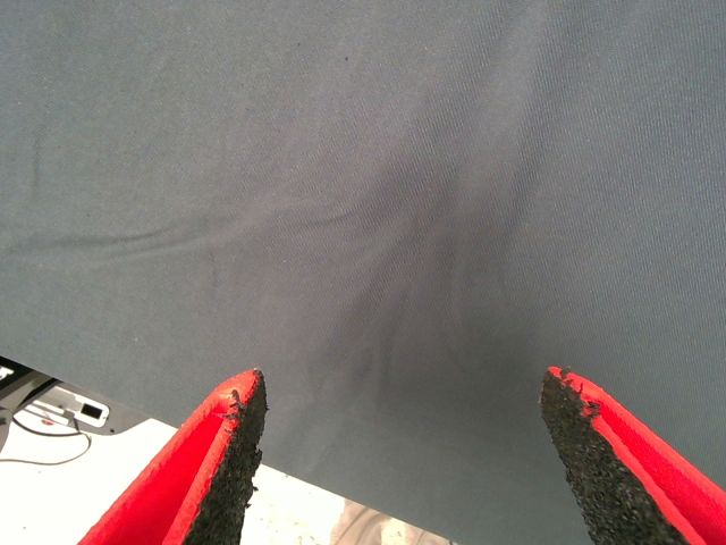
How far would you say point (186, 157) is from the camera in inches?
6.90

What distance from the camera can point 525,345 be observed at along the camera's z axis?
0.698ft

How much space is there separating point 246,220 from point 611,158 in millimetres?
155

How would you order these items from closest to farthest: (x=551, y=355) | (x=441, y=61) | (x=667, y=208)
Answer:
(x=441, y=61), (x=667, y=208), (x=551, y=355)

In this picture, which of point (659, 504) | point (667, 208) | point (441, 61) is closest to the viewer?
point (659, 504)

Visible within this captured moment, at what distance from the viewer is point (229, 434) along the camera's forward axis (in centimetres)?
7.4

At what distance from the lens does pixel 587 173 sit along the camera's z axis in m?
0.18

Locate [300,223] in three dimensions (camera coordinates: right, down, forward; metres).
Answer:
(-0.029, -0.024, 0.187)

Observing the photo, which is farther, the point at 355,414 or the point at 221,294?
the point at 355,414

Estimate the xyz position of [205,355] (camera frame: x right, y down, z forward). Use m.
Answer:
(-0.078, 0.036, 0.210)

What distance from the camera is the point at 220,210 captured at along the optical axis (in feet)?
0.60

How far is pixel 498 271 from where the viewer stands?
19.8 cm

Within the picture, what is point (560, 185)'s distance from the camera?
7.23 inches

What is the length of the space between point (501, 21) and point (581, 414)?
0.476 feet

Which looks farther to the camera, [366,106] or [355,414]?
[355,414]

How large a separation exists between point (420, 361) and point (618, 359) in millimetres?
100

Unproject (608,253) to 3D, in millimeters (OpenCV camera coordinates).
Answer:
(109, -12, 196)

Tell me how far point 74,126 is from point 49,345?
105 millimetres

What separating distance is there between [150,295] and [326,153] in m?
0.10

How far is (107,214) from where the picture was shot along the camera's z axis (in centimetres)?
18.3

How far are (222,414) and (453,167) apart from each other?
13.8 centimetres

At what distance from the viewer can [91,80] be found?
0.536 feet
